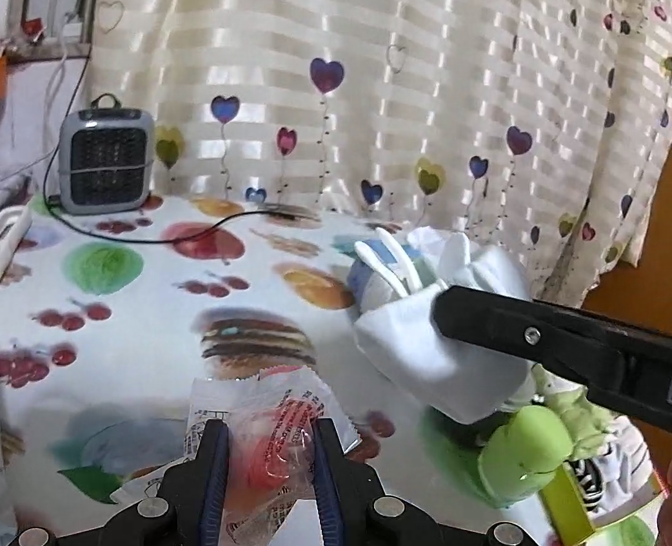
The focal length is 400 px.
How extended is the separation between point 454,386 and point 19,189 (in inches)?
27.15

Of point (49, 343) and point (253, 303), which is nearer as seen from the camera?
point (49, 343)

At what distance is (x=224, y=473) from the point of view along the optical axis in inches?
3.73

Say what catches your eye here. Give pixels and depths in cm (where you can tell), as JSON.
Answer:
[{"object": "clear plastic packet", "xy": [277, 458]}, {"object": "fruit-print tablecloth", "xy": [138, 302], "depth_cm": 31.3}]

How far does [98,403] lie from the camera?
21.6cm

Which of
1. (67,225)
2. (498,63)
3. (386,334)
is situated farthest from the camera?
(498,63)

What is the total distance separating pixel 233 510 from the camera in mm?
105

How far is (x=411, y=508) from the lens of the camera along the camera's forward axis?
0.07 m

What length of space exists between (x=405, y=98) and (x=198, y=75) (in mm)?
360

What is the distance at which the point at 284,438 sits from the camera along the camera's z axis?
106mm

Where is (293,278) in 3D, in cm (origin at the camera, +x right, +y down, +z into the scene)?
(-4.5, 0.6, 41.8)

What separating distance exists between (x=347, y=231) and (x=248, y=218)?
0.14 metres

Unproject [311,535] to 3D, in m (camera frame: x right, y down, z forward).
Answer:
(-0.009, 0.146, 0.188)

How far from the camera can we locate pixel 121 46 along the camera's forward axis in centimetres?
43.6

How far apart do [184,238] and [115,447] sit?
0.933 feet

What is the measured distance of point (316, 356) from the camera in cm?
32.2

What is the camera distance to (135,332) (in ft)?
0.92

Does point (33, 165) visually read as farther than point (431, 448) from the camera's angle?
Yes
